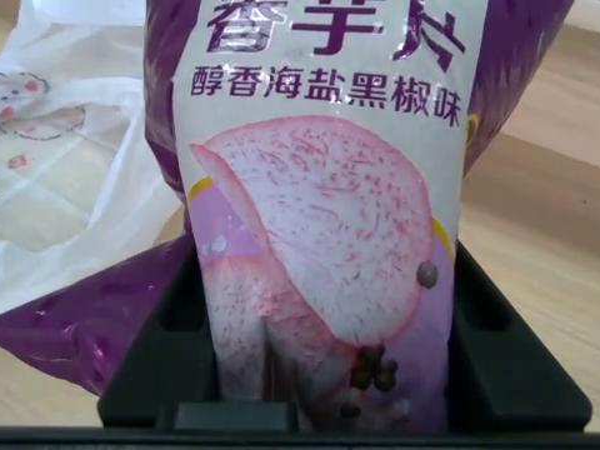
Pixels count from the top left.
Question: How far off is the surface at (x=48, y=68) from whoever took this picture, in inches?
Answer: Approximately 15.0 inches.

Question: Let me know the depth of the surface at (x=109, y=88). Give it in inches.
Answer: About 15.2 inches from the camera.

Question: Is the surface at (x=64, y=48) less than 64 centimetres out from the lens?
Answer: Yes.

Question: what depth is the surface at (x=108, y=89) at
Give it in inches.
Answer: Somewhere near 15.2 inches.

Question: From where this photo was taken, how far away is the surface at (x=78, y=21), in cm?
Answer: Looks like 36.3 centimetres.

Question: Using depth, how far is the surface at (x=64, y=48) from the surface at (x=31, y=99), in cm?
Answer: I'd say 5.8 centimetres.

